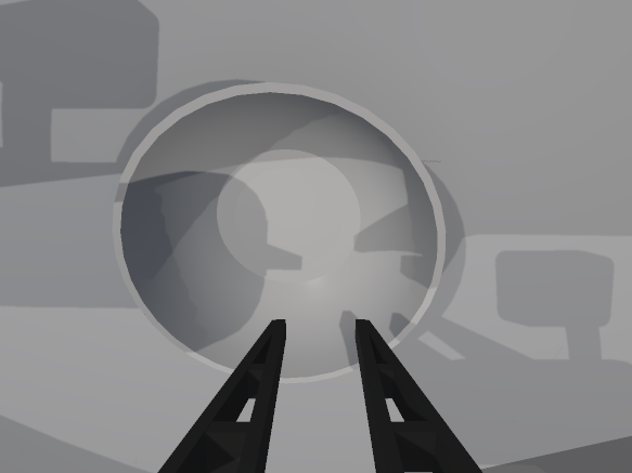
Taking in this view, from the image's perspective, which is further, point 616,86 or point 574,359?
point 574,359

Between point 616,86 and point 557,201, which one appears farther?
point 557,201

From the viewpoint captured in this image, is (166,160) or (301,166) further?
(301,166)

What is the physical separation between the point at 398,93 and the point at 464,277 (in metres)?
0.095

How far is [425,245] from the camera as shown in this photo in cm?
15.8

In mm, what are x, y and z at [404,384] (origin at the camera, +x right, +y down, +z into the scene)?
(22, 36, 99)

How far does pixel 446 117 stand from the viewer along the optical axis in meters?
0.170

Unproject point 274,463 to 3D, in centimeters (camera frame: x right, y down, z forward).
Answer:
(-2.6, 14.4, 26.1)

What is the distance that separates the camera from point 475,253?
0.641 feet

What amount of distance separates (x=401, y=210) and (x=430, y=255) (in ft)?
0.074

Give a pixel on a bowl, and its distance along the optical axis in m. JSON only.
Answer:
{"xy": [278, 227], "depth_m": 0.189}

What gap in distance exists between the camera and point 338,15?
0.156m

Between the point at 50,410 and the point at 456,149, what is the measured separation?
271mm

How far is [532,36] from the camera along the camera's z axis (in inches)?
6.14

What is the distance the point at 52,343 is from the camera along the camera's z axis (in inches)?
8.94

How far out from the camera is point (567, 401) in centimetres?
23.2

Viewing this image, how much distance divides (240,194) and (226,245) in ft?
0.087

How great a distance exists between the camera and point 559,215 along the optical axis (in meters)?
0.186
